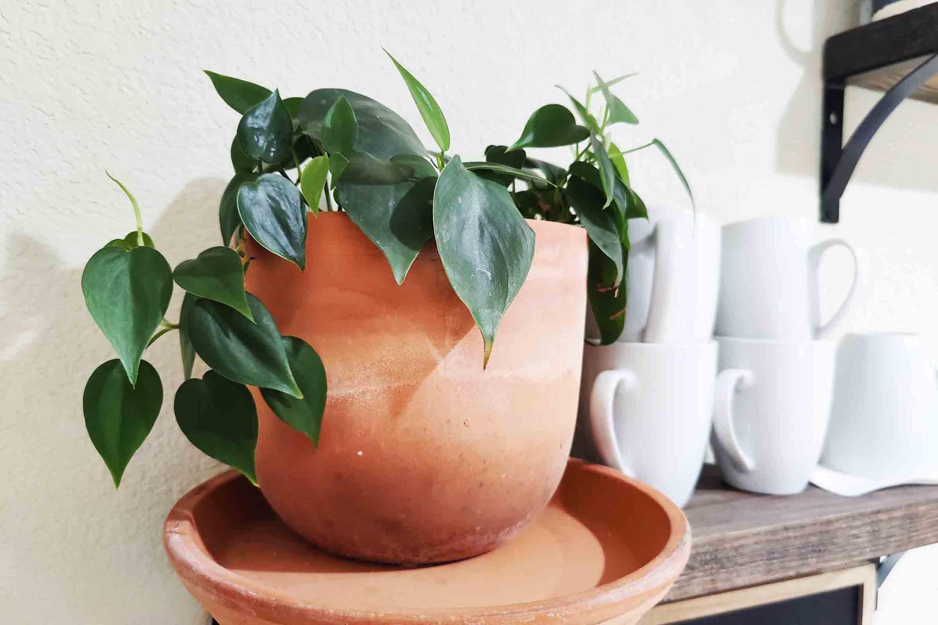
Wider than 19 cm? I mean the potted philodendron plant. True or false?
true
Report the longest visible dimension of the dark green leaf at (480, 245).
9.2 cm
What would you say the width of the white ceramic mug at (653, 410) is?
8.6 cm
